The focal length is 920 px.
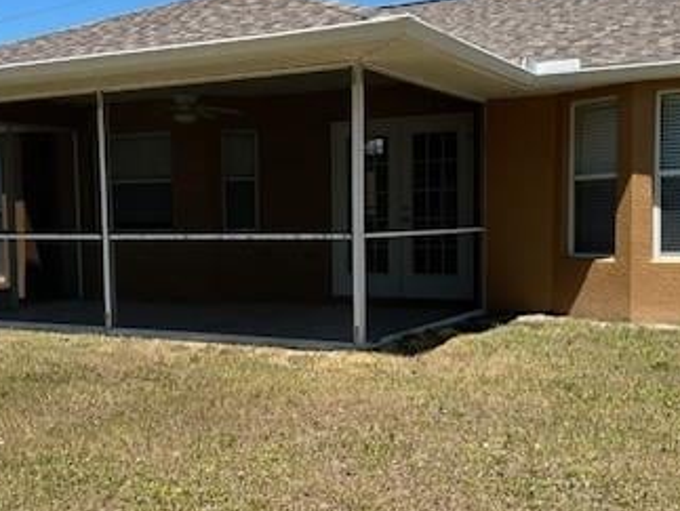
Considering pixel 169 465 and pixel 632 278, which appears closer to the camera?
pixel 169 465

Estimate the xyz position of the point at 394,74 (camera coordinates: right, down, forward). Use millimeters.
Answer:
(504, -1681, 8603)

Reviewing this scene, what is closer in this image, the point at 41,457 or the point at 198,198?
the point at 41,457

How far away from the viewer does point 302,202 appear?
40.2ft

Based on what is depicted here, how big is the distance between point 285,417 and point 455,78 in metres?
4.62

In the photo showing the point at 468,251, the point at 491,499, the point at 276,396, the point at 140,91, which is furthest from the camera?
the point at 468,251

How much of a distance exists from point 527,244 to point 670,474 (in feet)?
20.0

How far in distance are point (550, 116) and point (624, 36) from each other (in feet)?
3.92

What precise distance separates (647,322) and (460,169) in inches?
125

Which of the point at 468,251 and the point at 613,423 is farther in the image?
the point at 468,251

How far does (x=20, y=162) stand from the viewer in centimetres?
1217

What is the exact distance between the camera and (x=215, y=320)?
10471 mm

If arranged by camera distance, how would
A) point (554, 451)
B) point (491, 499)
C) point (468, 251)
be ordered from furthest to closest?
1. point (468, 251)
2. point (554, 451)
3. point (491, 499)

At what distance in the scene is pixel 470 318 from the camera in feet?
33.9

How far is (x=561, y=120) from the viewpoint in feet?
33.7

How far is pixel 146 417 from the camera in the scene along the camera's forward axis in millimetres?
5822

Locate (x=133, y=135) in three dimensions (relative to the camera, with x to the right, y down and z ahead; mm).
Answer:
(-2867, -1664, 12689)

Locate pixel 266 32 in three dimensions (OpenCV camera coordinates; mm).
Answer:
(-627, -1887, 7798)

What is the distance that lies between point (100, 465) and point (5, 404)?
71.0 inches

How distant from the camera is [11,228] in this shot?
1216cm

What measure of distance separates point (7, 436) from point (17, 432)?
100mm

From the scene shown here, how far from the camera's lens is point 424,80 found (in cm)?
919

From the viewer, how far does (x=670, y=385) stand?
6599 millimetres
